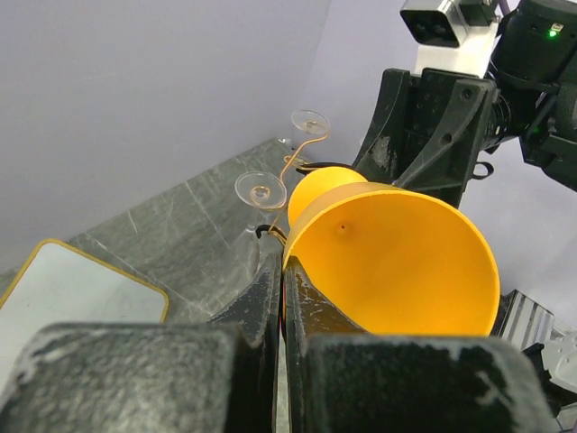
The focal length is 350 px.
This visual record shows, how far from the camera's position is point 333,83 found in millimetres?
888

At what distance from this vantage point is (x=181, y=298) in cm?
63.1

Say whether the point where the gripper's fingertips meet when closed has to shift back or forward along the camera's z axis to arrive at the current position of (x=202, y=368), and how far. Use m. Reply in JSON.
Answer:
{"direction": "back", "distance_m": 0.117}

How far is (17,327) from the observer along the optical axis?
1.387ft

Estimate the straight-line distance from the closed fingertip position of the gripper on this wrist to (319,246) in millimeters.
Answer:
60

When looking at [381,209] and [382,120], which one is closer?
[381,209]

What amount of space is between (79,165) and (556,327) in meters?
1.031

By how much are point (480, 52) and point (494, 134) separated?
7.7 centimetres

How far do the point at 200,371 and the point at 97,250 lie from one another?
2.340ft

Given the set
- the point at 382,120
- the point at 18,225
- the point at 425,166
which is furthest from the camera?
the point at 18,225

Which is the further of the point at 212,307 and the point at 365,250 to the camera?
the point at 212,307

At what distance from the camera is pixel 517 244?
30.93 inches

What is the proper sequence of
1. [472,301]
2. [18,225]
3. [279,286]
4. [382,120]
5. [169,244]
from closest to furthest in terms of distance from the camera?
[279,286]
[472,301]
[382,120]
[18,225]
[169,244]

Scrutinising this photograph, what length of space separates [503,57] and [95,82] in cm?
51.7

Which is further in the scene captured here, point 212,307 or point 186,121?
point 186,121

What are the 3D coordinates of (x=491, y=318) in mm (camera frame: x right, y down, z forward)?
(77, 38, 132)

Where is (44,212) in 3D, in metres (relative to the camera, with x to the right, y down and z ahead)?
(-0.405, -0.011, 0.582)

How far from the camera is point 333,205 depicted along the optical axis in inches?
5.27

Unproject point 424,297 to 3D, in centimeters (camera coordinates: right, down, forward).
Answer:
(6.6, 3.8, 17.0)

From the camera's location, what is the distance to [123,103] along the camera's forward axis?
571 millimetres

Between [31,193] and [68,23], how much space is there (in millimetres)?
260

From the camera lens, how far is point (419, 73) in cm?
29.3

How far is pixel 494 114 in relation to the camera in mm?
295

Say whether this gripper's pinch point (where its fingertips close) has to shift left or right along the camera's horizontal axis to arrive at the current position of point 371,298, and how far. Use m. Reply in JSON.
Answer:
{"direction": "right", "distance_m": 0.045}

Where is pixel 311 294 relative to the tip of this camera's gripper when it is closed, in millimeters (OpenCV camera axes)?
(5, 2, -51)

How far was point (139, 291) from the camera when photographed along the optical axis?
564 mm

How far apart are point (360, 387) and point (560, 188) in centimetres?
84.2
